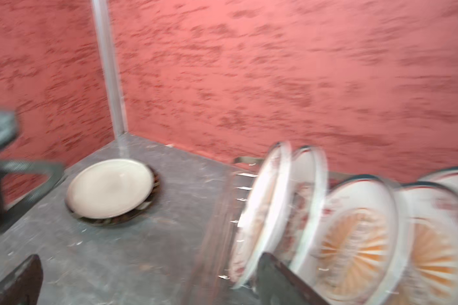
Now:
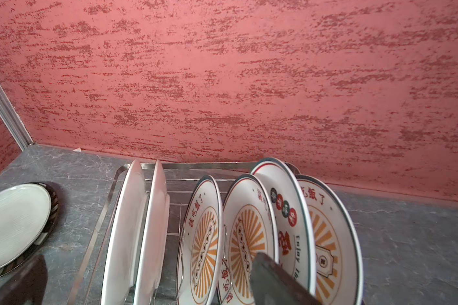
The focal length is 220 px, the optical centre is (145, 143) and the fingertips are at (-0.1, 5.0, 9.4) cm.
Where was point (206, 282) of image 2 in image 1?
[351, 283]
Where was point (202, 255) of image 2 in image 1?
[345, 254]
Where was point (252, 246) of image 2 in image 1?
[424, 264]
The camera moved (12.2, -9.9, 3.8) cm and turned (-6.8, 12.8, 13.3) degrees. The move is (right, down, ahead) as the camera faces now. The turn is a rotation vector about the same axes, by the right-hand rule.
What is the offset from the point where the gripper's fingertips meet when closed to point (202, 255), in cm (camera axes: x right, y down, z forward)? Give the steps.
Match in image 1: (345, 254)
Lens distortion: small
With the camera's turn undone = (345, 254) rotated by (6.8, -12.8, -13.3) degrees = (277, 175)
Shift in y = 175 - 255 = -80 px
Pixels from centre = 175 - 143 = 32 px
Depth = (focal length × move down - pixels from centre × move ahead) / shift = (220 × (-9.9) - 32 × 3.8) / (-80) = (-2178 - 121.6) / (-80) = -2299.6 / (-80) = 28.7 cm
Right of the camera ≈ 7.5 cm
Down from the camera ≈ 13.8 cm
Offset = (right, down, depth) - fingertips = (7.5, 13.8, 28.7) - (-0.1, 5.0, 9.4) = (7.6, 8.8, 19.3) cm
Between the fingers? no
